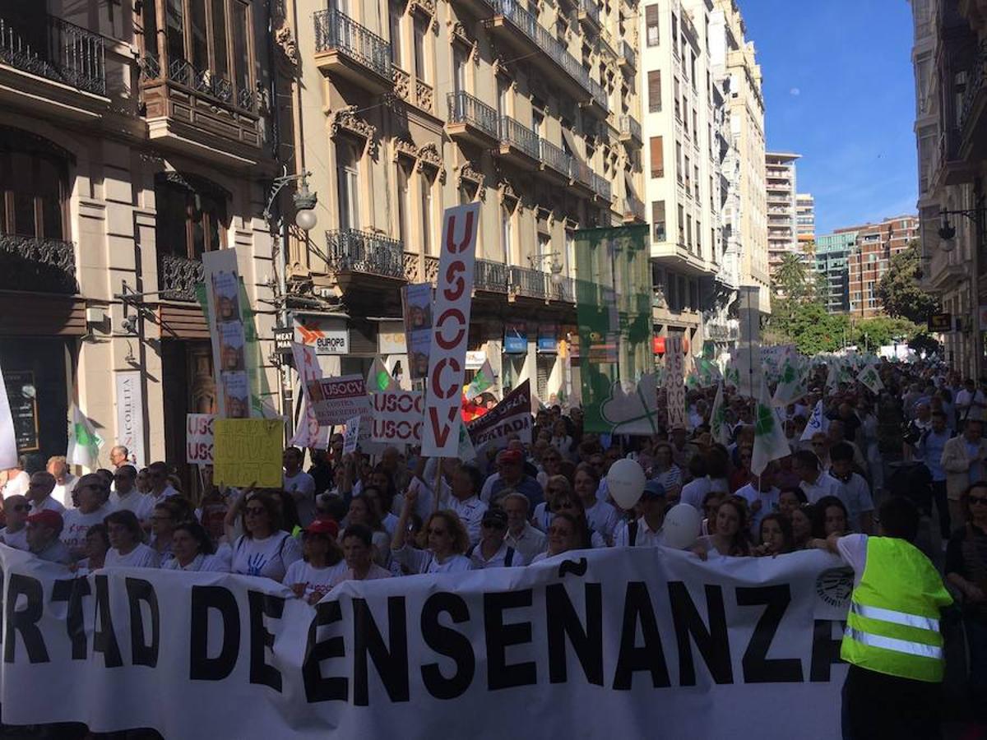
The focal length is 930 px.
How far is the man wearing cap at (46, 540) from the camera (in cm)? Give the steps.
Edge pixels: (48, 509), (48, 561)
Actual span ≈ 33.5 cm
Span in pixels = 561 - 509 = 52 px
Depth = focal length * actual span / span in pixels = 930 * 33.5 / 52 = 599.1 cm
